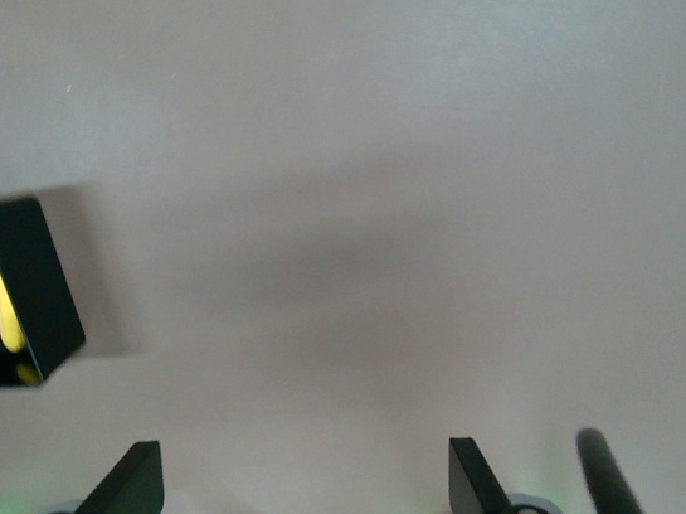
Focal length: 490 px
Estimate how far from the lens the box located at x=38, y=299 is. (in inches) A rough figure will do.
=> Its depth is about 24 inches.
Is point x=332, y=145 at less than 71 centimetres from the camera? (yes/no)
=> yes
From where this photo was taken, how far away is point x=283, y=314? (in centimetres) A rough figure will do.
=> Looks like 63 centimetres.
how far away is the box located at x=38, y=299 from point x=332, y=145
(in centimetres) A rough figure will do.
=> My estimate is 42 centimetres.
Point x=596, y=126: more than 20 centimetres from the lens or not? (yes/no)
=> yes
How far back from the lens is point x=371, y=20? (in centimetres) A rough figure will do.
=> 51 centimetres.
